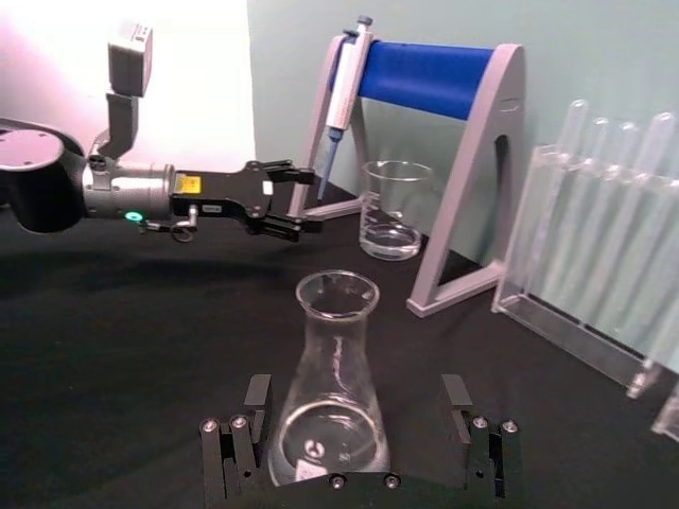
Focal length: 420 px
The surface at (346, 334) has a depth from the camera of 22.1 cm.
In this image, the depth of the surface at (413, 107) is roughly 47.0 cm.
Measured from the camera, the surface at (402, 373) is 37.9 cm away.
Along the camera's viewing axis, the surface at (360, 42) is 51.2 cm out.
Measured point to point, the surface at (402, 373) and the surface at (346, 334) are 18.0 cm apart.
